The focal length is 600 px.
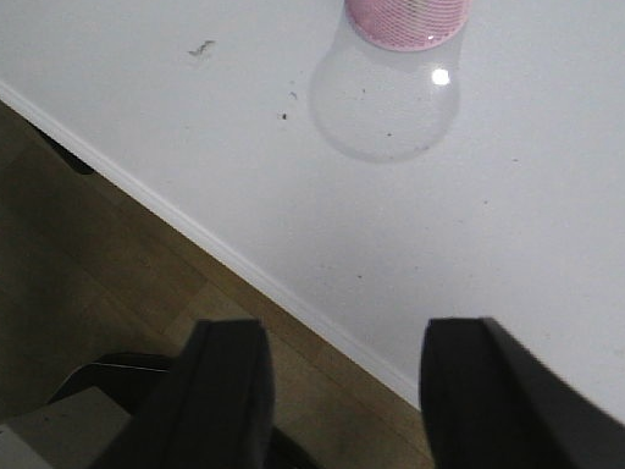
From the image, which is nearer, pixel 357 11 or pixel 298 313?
pixel 298 313

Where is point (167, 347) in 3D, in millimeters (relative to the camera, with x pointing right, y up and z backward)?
(-257, -200, -1095)

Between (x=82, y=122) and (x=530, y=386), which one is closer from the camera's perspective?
(x=530, y=386)

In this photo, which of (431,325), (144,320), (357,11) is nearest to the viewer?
(431,325)

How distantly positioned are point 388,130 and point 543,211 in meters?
0.10

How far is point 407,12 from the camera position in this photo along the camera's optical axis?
1.087 ft

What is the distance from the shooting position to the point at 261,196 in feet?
1.13

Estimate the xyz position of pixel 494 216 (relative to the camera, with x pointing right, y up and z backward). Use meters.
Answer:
(0.100, 0.010, -0.324)

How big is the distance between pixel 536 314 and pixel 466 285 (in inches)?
1.47

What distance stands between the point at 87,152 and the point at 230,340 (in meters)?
0.29

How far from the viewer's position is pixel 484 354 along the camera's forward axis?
0.10 metres

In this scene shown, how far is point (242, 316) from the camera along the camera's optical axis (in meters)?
1.09

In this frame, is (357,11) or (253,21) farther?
(253,21)

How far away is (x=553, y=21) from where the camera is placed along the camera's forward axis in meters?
0.36

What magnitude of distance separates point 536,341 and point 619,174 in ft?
0.35

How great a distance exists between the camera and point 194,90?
37.1 cm

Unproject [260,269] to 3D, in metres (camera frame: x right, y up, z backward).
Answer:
(-0.028, -0.019, -0.329)

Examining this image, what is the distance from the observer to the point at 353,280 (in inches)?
12.66

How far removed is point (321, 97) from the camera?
36.0 cm

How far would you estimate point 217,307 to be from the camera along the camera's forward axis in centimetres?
110.6

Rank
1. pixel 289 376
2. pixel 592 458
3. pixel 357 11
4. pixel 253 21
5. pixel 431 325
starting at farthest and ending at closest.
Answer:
pixel 289 376, pixel 253 21, pixel 357 11, pixel 431 325, pixel 592 458

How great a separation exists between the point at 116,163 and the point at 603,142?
0.926 ft

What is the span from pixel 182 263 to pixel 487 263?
891 mm
